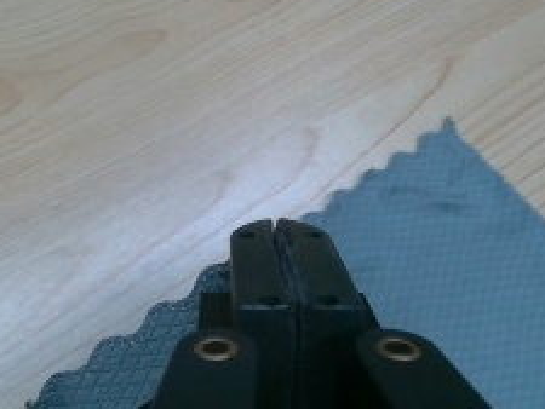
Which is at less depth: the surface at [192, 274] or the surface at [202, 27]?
The surface at [192, 274], I think.

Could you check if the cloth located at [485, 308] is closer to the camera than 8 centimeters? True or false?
False

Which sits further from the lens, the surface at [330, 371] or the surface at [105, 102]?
It would be the surface at [105, 102].

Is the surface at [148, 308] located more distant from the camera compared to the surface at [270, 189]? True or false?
False

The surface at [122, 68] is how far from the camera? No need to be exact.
I'd say 17 centimeters.

